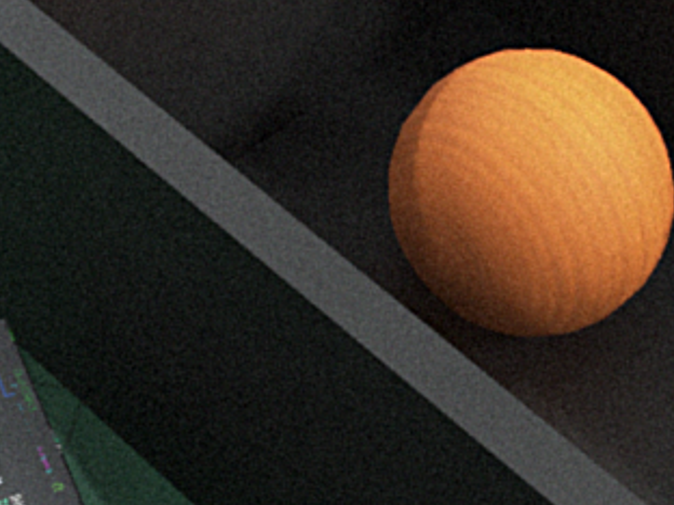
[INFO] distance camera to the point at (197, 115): 59.4cm
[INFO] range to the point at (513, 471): 42.1cm
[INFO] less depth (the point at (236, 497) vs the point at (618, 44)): the point at (236, 497)
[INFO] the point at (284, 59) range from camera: 60.9cm
